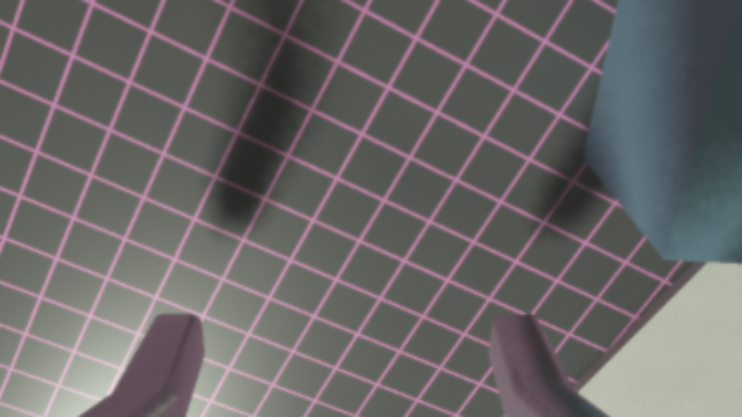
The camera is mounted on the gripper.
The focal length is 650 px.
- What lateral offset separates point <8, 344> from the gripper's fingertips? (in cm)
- About 7.4 cm left, I think.
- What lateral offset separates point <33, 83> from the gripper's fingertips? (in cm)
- About 5.6 cm left, I think.
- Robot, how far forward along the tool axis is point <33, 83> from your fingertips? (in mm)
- 17 mm forward.
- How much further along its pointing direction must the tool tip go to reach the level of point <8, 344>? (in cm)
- Close to 1.4 cm.
